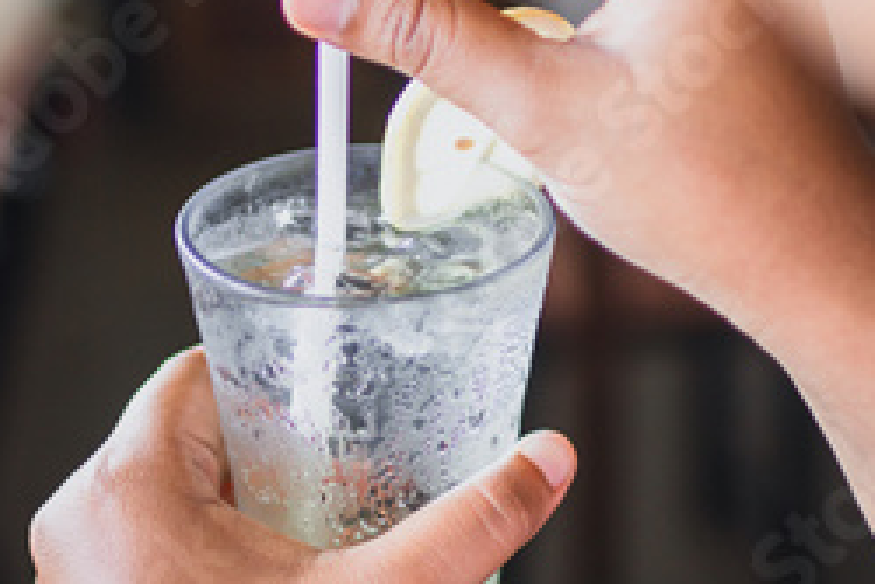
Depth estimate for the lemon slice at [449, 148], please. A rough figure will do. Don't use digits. five hundred fifty-four millimetres
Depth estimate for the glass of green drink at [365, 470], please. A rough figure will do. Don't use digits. five hundred fifty-one millimetres
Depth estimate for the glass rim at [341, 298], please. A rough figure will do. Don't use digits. five hundred twenty-three millimetres
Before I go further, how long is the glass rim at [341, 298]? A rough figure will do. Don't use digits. seventy-eight millimetres
